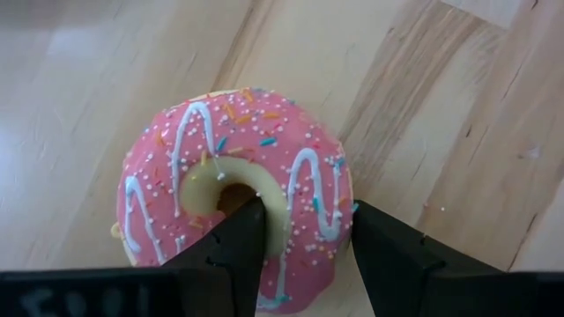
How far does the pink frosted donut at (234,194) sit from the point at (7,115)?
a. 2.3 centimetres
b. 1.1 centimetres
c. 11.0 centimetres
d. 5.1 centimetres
c
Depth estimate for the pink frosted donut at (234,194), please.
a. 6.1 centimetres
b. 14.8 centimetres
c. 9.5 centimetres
c
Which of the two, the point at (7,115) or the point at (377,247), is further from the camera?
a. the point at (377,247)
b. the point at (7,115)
b
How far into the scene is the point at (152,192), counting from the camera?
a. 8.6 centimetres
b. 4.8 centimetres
a
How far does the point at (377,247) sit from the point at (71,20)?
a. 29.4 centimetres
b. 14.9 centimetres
b
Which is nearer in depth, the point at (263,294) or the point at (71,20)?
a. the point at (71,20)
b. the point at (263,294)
b
